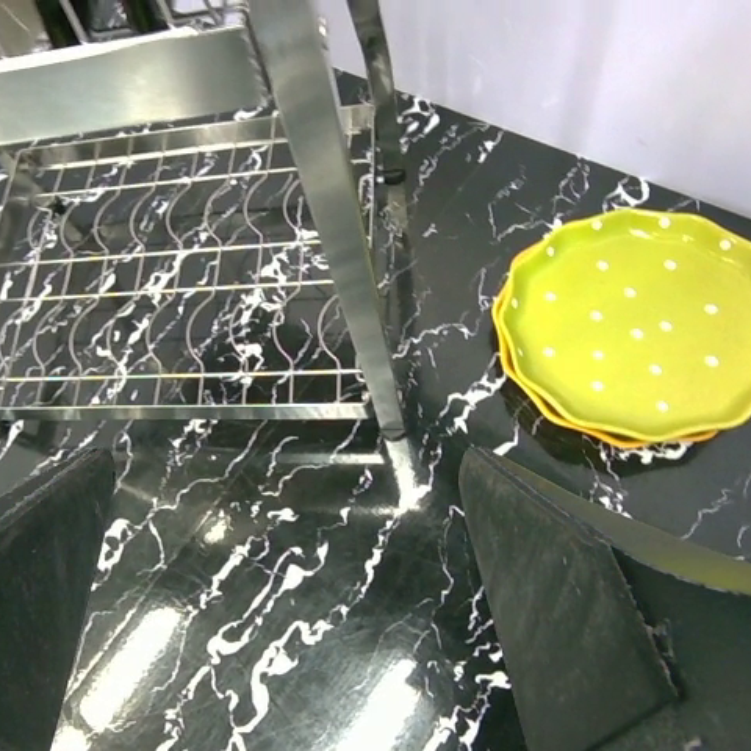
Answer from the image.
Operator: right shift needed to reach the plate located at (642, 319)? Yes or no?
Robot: yes
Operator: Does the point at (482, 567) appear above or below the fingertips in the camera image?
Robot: below
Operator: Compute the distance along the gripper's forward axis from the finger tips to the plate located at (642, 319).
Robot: approximately 24.6 cm
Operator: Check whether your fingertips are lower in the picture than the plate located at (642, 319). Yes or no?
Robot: yes
